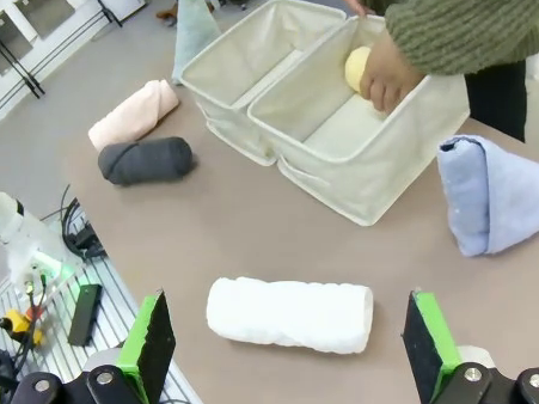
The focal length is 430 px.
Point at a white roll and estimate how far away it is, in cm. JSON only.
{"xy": [324, 318], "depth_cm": 47.4}
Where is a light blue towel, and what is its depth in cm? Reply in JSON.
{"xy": [506, 196], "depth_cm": 44.6}
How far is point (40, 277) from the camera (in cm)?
94.9
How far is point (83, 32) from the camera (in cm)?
396.7
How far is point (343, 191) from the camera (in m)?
0.573
